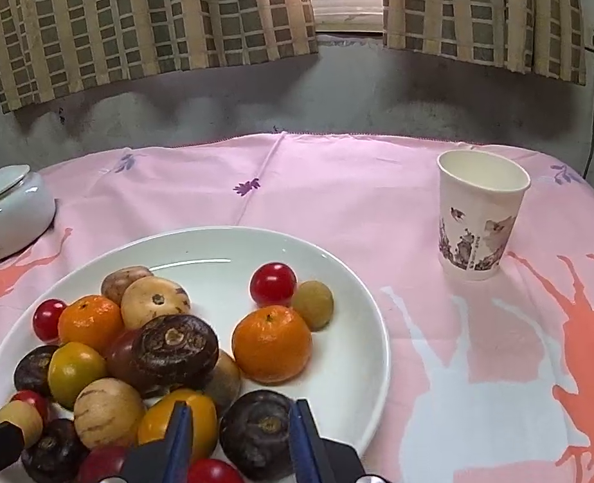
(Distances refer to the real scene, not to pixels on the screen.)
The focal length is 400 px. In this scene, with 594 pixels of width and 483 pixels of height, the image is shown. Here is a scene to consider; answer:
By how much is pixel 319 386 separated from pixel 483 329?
0.12 metres

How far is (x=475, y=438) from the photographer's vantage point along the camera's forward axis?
17.8 centimetres

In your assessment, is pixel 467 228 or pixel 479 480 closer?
pixel 479 480

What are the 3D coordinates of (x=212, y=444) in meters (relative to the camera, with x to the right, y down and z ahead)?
(-0.037, 0.092, 0.161)

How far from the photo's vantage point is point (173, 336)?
7.04 inches

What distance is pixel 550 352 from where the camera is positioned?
0.21 meters

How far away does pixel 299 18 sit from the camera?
793mm

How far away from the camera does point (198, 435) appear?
0.16m

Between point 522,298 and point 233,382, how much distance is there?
0.22 meters

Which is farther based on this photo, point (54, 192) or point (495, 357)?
point (54, 192)

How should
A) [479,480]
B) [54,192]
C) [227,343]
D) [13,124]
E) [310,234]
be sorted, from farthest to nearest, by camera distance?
1. [13,124]
2. [54,192]
3. [310,234]
4. [227,343]
5. [479,480]

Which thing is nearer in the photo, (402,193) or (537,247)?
(537,247)

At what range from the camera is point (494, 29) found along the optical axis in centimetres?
62.8

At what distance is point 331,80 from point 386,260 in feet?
2.33

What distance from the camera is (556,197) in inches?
15.00

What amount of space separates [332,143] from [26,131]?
107.9 cm

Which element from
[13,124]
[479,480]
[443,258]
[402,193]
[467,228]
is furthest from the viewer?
[13,124]

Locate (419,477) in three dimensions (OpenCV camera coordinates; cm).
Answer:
(6.5, 11.3, 16.5)

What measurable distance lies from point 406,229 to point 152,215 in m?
0.25

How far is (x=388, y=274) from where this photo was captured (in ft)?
0.98

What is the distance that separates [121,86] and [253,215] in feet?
2.73

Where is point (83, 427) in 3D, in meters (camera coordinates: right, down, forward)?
(-0.102, 0.087, 0.154)

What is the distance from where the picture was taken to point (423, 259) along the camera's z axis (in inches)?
12.25
